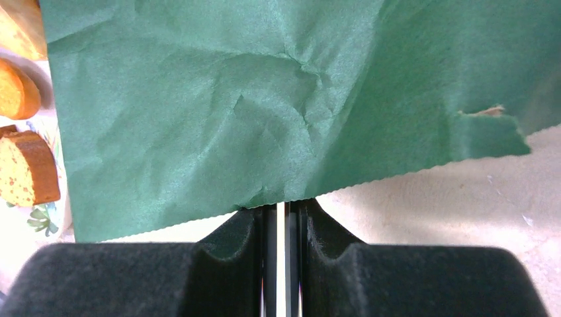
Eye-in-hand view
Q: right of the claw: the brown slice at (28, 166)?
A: no
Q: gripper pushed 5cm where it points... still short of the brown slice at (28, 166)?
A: yes
